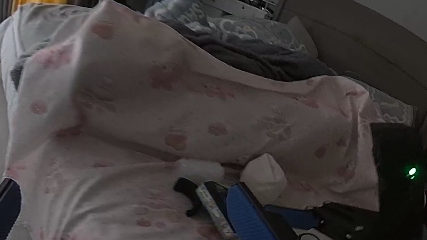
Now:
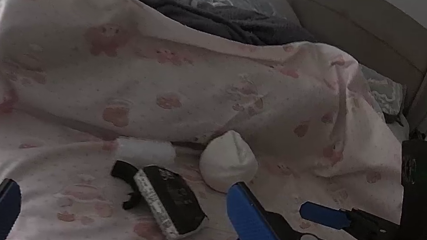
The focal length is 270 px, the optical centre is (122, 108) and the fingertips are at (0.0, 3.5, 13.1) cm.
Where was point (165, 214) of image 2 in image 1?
[222, 218]
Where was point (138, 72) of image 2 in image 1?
[191, 104]
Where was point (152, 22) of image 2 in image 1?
[201, 61]
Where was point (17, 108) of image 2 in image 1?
[84, 131]
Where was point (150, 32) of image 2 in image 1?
[199, 69]
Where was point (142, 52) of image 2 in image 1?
[193, 86]
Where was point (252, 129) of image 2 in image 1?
[281, 152]
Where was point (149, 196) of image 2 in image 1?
[209, 204]
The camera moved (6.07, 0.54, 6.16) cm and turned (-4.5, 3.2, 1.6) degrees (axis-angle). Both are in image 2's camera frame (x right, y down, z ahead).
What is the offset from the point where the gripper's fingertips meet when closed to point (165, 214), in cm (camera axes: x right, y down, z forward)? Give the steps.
In image 1: (222, 218)
Lens distortion: too large to triangulate
Depth by eye ~ 21.3 cm
Right of the camera ~ 3.6 cm
Down from the camera ~ 9.0 cm
From the fingertips = (right, down, depth) - fingertips = (3.6, 9.0, 21.3) - (0.0, 3.5, 13.1) = (3.6, 5.5, 8.2) cm
Would closing now pinch that exact spot? no
